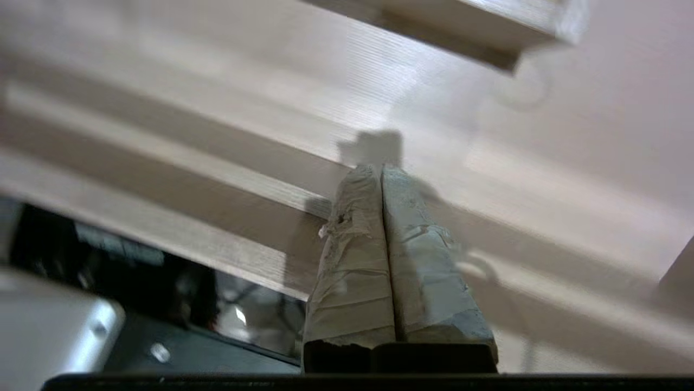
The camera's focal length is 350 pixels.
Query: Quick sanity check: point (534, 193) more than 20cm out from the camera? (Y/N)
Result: Y
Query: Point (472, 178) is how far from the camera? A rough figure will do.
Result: 34cm
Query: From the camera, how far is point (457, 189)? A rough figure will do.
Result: 35cm
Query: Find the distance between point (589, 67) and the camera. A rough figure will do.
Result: 30cm
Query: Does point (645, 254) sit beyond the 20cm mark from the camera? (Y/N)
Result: Y
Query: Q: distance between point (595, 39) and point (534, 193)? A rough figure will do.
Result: 14cm
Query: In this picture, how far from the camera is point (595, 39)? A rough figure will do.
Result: 30cm
